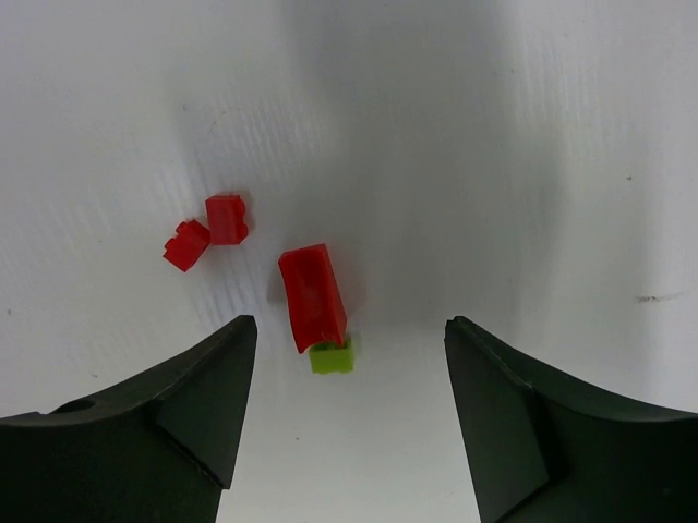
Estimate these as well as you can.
Q1. Rotate this image 180 degrees: would the small red plastic brick at (316, 309) then appear higher than the tiny red lego at (226, 209)?
A1. Yes

Q2. Cropping in from just one edge, from which edge, top or bottom, would the small red plastic brick at (316, 309) survive longer than the tiny red lego at (226, 209)?
A2. Top

Q3. Should an alarm that triggers when the tiny red lego at (226, 209) is right of the gripper in the camera view stay silent?
A3. Yes

Q4. If the image were mistakenly rotated 180 degrees, which side of centre would the tiny red lego at (226, 209) land on, right or left?
A4. Right

